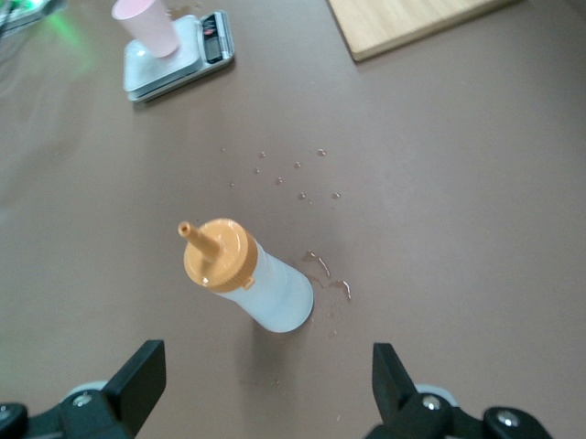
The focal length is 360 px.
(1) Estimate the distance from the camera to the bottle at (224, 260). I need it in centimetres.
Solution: 25.3
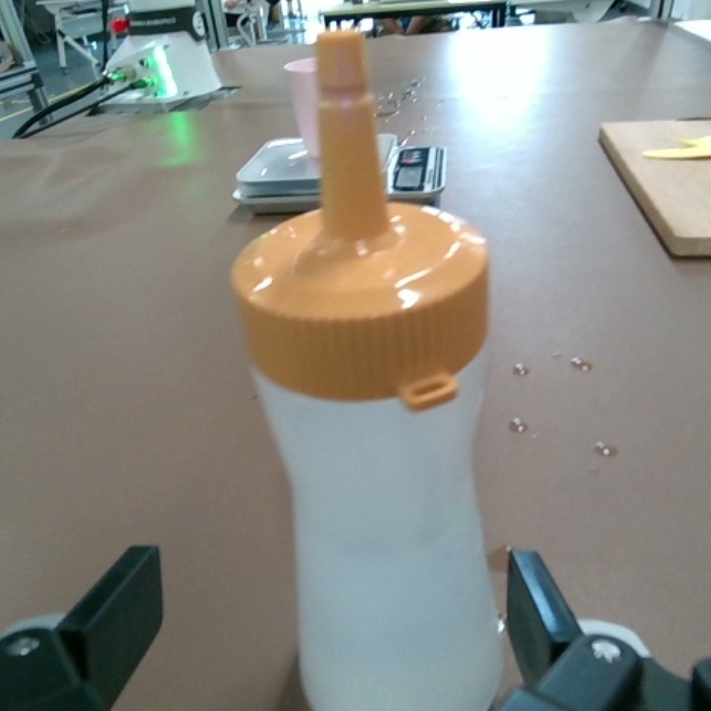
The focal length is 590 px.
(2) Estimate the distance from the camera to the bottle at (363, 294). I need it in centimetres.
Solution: 10.4
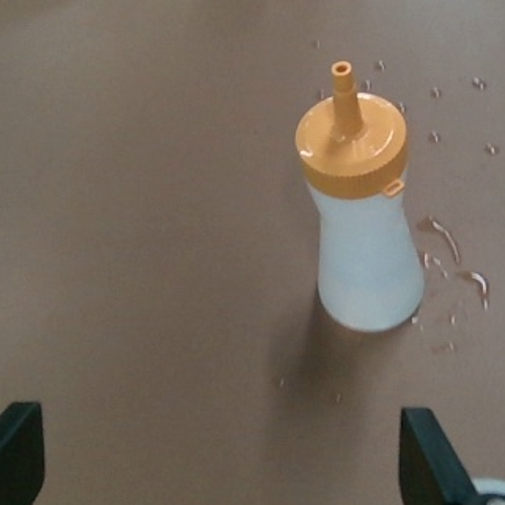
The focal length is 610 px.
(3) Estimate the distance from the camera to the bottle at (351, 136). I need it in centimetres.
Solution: 28.5
